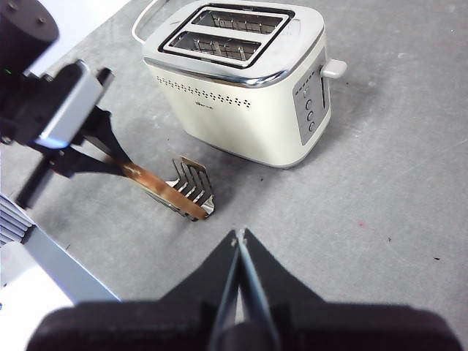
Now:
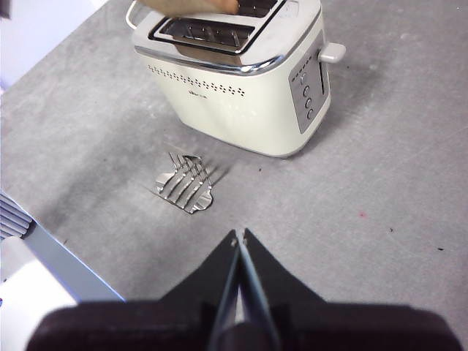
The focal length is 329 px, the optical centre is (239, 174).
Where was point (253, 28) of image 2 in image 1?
[259, 43]
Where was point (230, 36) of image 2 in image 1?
[237, 50]
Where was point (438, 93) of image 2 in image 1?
[433, 110]
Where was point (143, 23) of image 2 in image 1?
[154, 36]
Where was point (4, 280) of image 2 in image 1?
[4, 285]
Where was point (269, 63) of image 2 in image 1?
[274, 77]
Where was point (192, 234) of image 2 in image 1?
[194, 241]
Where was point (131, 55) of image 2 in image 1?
[137, 67]
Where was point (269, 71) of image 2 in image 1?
[274, 84]
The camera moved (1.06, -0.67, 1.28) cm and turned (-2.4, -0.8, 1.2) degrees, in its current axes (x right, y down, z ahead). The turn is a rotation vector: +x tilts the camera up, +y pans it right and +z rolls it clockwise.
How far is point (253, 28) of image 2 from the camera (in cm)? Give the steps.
Same point in image 1: (259, 43)
Lens distortion: small
Corrected for the turn = (259, 43) rotated by (2.4, 0.8, -1.2) degrees = (261, 26)
Shift in x = 261 - 253 = 8 px, too small to triangulate
Depth: about 38.1 cm
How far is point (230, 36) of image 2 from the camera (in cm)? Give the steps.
Same point in image 1: (237, 50)
Lens distortion: small
Corrected for the turn = (237, 50) rotated by (2.4, 0.8, -1.2) degrees = (239, 34)
Shift in x = 239 - 230 = 9 px, too small to triangulate
Depth: about 41.0 cm
